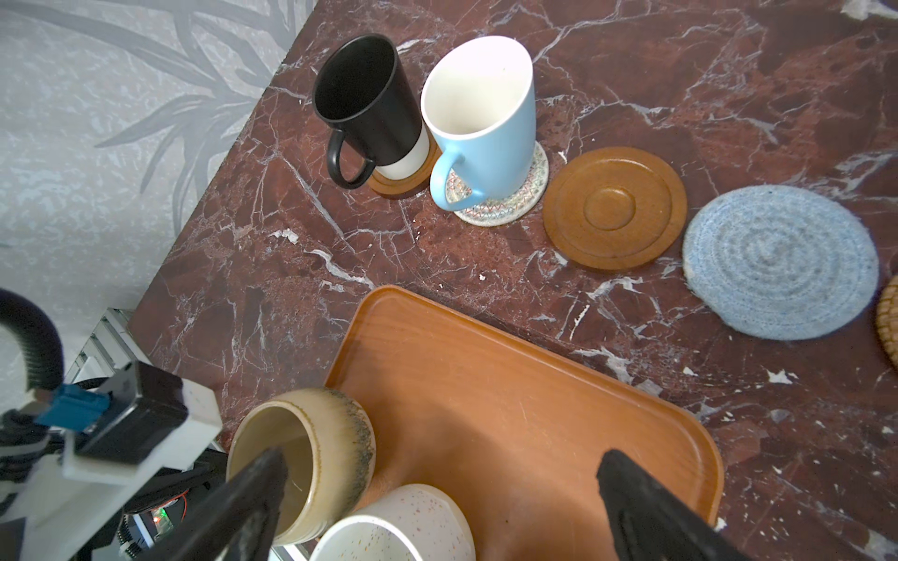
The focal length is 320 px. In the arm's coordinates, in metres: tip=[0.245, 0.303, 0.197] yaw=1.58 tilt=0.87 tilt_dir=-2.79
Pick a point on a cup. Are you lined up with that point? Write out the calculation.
Cup: at (478, 102)
Spot straight below the gripper: (517, 423)
Offset right in the picture ≈ -0.002 m
Offset up in the picture ≈ 0.249 m
Picture right, in the arm's axes = (cos(yaw), sin(yaw)) = (cos(1.58), sin(1.58)) = (-0.009, 1.000)
Picture up, in the arm's axes = (-sin(yaw), cos(yaw)) = (-1.000, -0.009)
Move = offset right × picture right + offset up × picture up = -0.002 × (-0.009, 1.000) + 0.249 × (-1.000, -0.009) = (-0.249, -0.004) m
Goal = tip + move = (0.245, 0.303) + (-0.249, -0.004) = (-0.004, 0.299) m
Length of the move = √((-0.249)² + (-0.004)²) = 0.249 m
Lined up (within 0.02 m)? 0.249 ≥ 0.02, so no
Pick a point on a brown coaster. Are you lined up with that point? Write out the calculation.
Brown coaster: at (615, 197)
Spot straight below the gripper: (517, 423)
Offset right in the picture ≈ 0.101 m
Offset up in the picture ≈ 0.172 m
Picture right, in the arm's axes = (cos(yaw), sin(yaw)) = (cos(1.58), sin(1.58)) = (-0.009, 1.000)
Picture up, in the arm's axes = (-sin(yaw), cos(yaw)) = (-1.000, -0.009)
Move = offset right × picture right + offset up × picture up = 0.101 × (-0.009, 1.000) + 0.172 × (-1.000, -0.009) = (-0.173, 0.099) m
Goal = tip + move = (0.245, 0.303) + (-0.173, 0.099) = (0.072, 0.402) m
Length of the move = √((-0.173)² + 0.099²) = 0.199 m
Lined up (within 0.02 m)? 0.199 ≥ 0.02, so no
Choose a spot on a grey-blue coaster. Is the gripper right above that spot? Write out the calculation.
Grey-blue coaster: at (781, 262)
Spot straight below the gripper: (517, 423)
Offset right in the picture ≈ 0.193 m
Offset up in the picture ≈ 0.101 m
Picture right, in the arm's axes = (cos(yaw), sin(yaw)) = (cos(1.58), sin(1.58)) = (-0.009, 1.000)
Picture up, in the arm's axes = (-sin(yaw), cos(yaw)) = (-1.000, -0.009)
Move = offset right × picture right + offset up × picture up = 0.193 × (-0.009, 1.000) + 0.101 × (-1.000, -0.009) = (-0.103, 0.192) m
Goal = tip + move = (0.245, 0.303) + (-0.103, 0.192) = (0.142, 0.495) m
Length of the move = √((-0.103)² + 0.192²) = 0.218 m
Lined up (within 0.02 m)? 0.218 ≥ 0.02, so no
